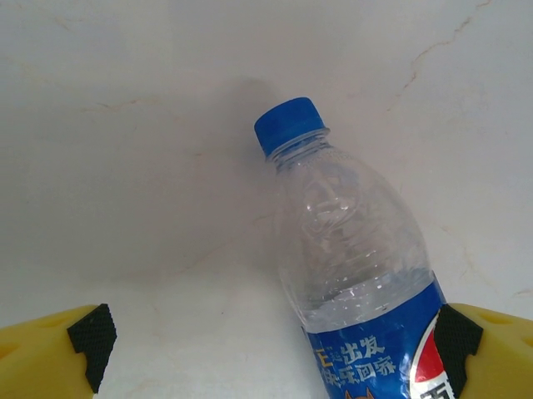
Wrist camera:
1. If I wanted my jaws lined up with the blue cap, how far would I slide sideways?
10 millimetres to the right
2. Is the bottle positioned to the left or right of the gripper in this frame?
right
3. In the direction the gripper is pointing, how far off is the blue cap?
approx. 71 millimetres
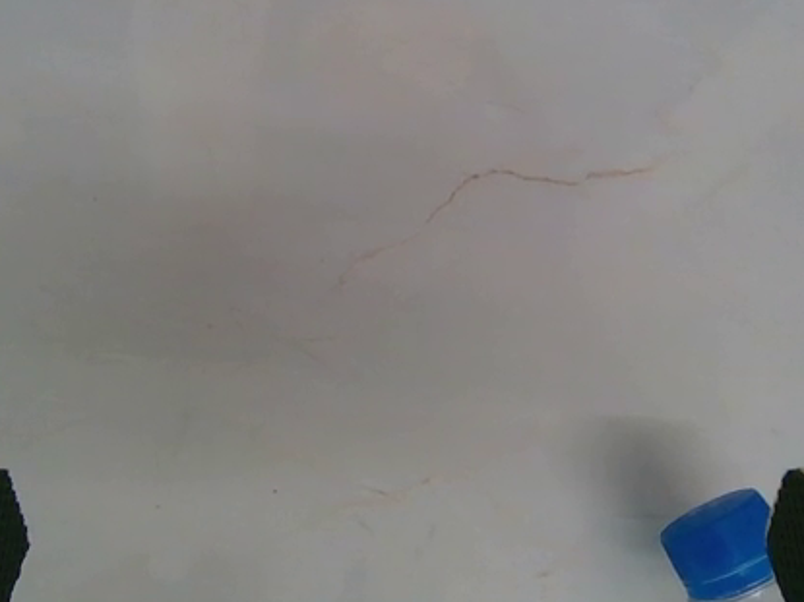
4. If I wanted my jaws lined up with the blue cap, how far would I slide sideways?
83 millimetres to the right
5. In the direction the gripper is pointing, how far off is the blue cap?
approx. 68 millimetres
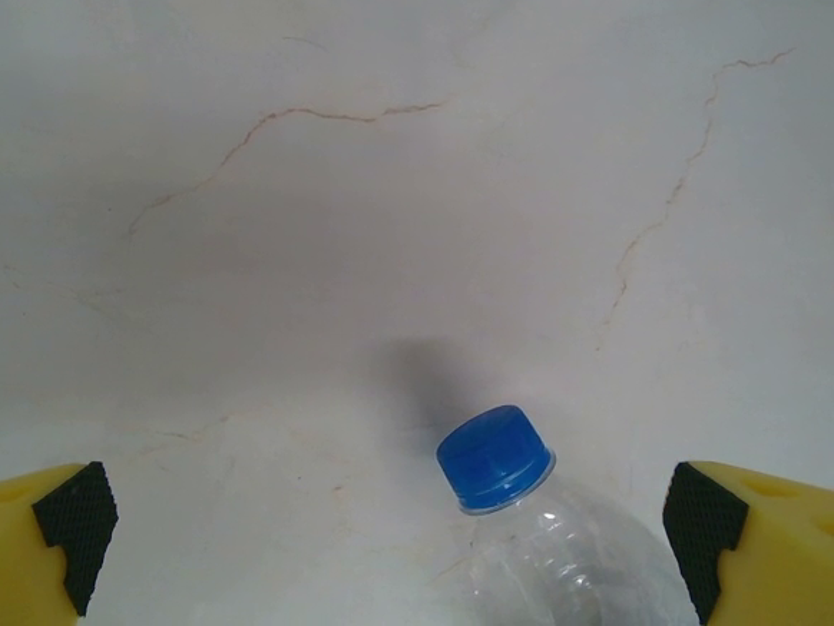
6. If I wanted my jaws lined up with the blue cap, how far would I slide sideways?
31 millimetres to the right
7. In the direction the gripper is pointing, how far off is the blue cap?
approx. 50 millimetres
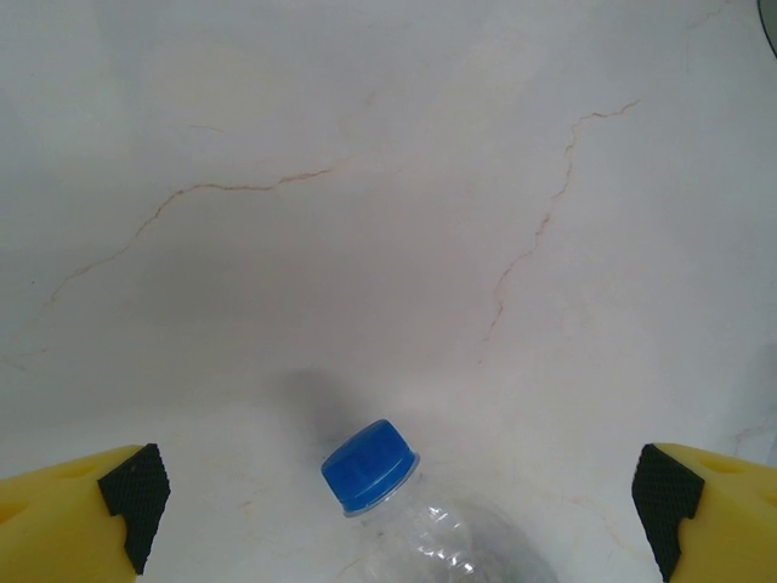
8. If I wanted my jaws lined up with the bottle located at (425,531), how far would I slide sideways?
13 millimetres to the right
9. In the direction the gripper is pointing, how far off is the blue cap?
approx. 47 millimetres
